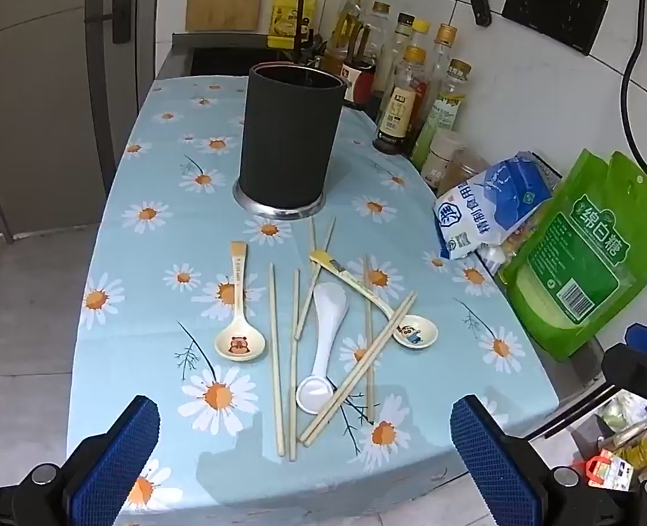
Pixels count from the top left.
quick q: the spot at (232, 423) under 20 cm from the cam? no
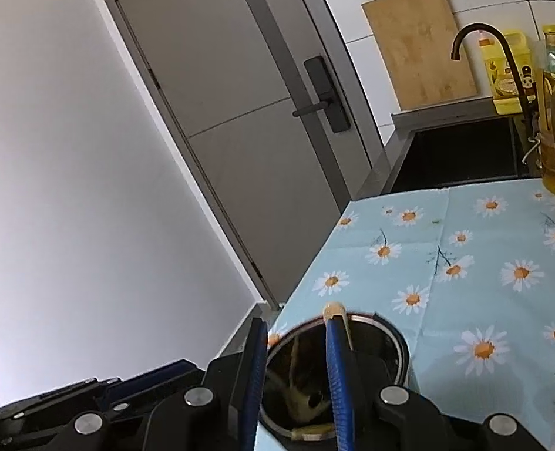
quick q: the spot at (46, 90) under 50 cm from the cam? no
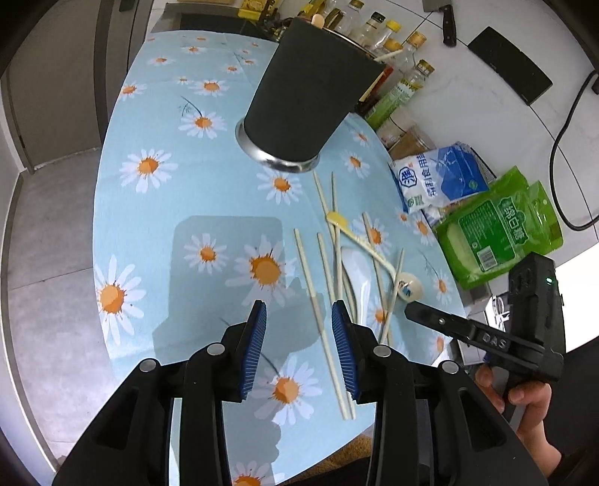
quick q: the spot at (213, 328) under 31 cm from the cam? yes
